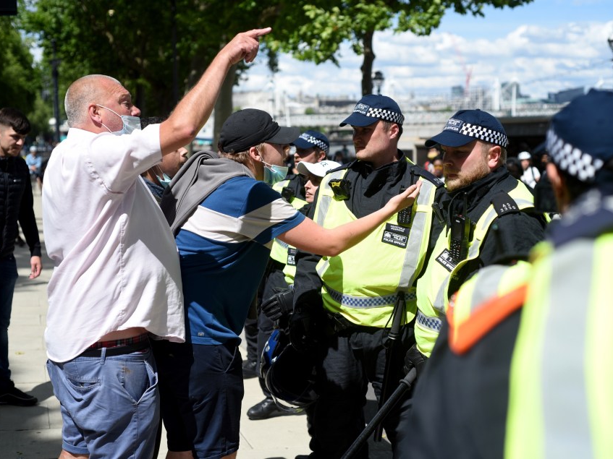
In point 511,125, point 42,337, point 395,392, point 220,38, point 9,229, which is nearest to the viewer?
point 395,392

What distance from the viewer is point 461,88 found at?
4334 cm

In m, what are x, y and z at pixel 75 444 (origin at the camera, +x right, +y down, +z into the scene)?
(-0.88, 0.82, 3.03)

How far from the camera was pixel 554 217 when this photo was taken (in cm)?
343

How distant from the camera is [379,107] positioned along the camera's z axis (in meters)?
4.26

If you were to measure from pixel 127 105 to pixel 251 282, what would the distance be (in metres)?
0.88

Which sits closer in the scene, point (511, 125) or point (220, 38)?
point (220, 38)

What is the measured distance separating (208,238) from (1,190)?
316cm

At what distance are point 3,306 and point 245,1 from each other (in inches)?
661

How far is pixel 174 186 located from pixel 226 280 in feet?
1.59

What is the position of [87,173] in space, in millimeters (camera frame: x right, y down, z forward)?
(-757, -193, 2737)

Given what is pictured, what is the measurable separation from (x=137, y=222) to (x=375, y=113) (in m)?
1.79

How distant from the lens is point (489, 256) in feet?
10.5

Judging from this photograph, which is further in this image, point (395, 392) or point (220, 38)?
point (220, 38)

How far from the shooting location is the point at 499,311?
4.06 feet

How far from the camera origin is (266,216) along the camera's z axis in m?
3.12

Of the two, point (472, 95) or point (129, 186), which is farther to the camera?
point (472, 95)

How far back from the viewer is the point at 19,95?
208 feet

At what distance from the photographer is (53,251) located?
2956 mm

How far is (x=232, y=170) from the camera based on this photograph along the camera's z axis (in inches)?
126

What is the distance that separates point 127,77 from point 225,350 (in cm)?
3340

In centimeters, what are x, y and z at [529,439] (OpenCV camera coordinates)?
(32, 31, 114)

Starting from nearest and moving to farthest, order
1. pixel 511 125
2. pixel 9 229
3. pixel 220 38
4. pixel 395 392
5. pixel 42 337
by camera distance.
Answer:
pixel 395 392 < pixel 9 229 < pixel 42 337 < pixel 220 38 < pixel 511 125
